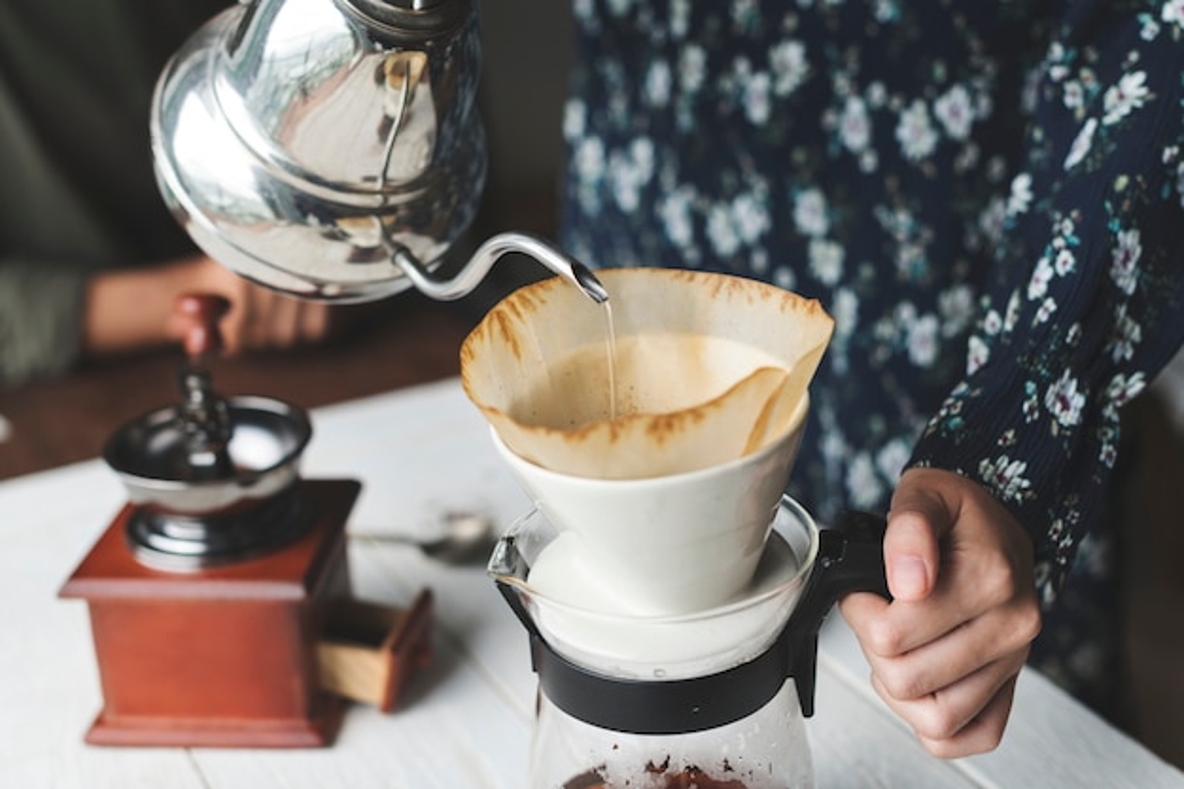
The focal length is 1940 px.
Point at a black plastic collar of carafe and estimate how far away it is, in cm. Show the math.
Pixel: (738, 682)
Edges: (572, 716), (886, 579)
Size in the image = √((886 − 572)² + (716 − 579)²) = 343 px
True size ≈ 11.6 cm
Depth = focal length × true size / size in the image = 1940 × 11.6 / 343 = 65.6 cm
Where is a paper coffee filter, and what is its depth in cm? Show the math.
Pixel: (657, 371)
Edges: (464, 383), (819, 356)
Size in the image = √((819 − 464)² + (383 − 356)²) = 356 px
True size ≈ 12.1 cm
Depth = focal length × true size / size in the image = 1940 × 12.1 / 356 = 65.9 cm
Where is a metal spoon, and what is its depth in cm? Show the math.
Pixel: (451, 540)
Edges: (350, 536), (496, 538)
Size in the image = √((496 − 350)² + (538 − 536)²) = 146 px
True size ≈ 7.1 cm
Depth = focal length × true size / size in the image = 1940 × 7.1 / 146 = 94.3 cm
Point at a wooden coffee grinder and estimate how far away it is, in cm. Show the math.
Pixel: (231, 579)
Edges: (178, 303), (273, 746)
Size in the image = √((273 − 178)² + (746 − 303)²) = 453 px
True size ≈ 19.1 cm
Depth = focal length × true size / size in the image = 1940 × 19.1 / 453 = 81.8 cm
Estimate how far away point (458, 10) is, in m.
0.696
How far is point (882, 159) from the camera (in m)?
1.013
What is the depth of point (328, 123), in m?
0.705
